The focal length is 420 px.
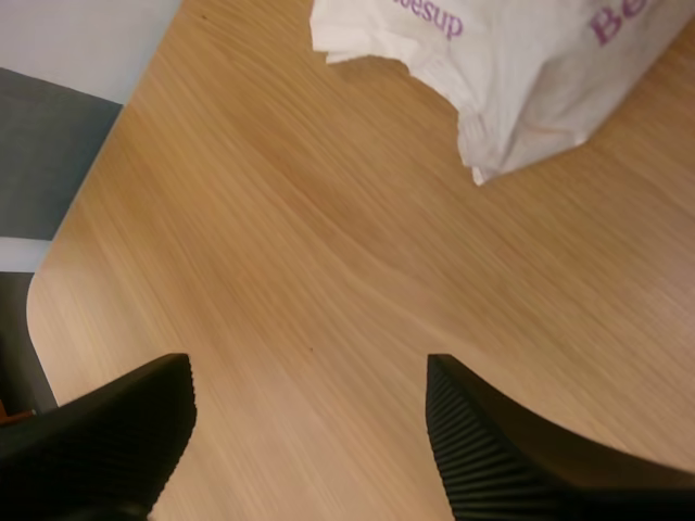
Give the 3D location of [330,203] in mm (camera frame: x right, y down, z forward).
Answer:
(-13, -31, 230)

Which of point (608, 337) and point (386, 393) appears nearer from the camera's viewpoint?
point (608, 337)

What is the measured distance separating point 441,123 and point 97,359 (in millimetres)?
321

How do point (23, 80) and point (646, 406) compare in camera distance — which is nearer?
point (646, 406)

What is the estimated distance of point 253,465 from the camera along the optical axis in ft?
0.83

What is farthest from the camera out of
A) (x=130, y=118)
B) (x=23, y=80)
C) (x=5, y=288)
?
(x=5, y=288)

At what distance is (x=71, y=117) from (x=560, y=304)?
0.36 meters

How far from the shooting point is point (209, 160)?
0.28 meters

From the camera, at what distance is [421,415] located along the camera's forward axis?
202 millimetres

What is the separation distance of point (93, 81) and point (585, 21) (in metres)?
0.33

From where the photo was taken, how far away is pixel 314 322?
0.23m

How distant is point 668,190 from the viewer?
6.13 inches

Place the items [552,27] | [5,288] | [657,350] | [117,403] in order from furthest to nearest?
[5,288], [657,350], [552,27], [117,403]

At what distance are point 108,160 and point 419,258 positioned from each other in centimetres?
27.7

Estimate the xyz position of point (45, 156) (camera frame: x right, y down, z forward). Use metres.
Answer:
(-0.243, -0.081, 0.327)

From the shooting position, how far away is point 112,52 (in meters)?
0.30

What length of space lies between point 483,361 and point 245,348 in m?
0.14

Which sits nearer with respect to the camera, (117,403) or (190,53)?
(117,403)

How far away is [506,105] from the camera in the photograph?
129 millimetres

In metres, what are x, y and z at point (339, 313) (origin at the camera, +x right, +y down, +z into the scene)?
(-0.009, 0.029, 0.227)

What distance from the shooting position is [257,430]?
0.833 feet

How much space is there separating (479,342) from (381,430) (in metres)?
0.07

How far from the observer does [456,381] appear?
9.5 centimetres
